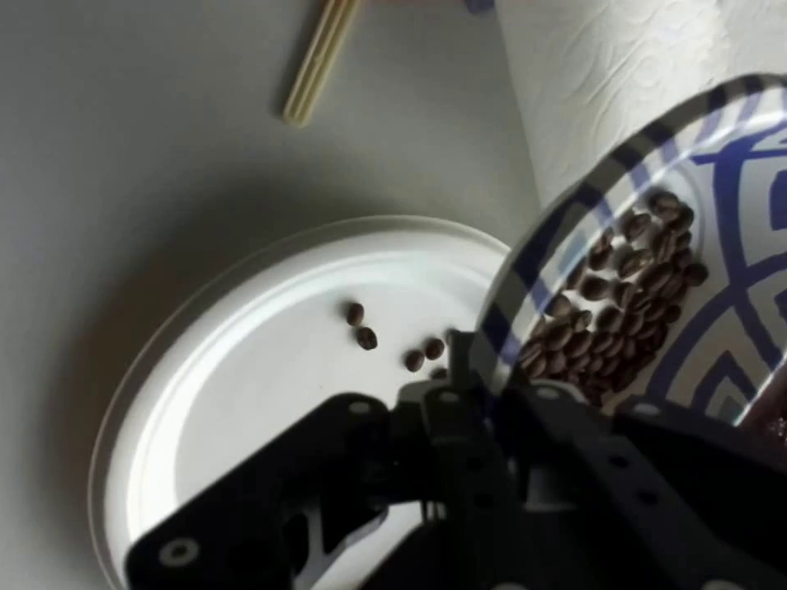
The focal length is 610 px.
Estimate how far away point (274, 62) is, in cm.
20.3
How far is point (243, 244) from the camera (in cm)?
22.2
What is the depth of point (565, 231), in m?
0.128
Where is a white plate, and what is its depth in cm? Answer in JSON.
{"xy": [252, 353], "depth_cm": 23.8}
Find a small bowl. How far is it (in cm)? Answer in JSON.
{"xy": [751, 149], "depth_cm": 15.3}
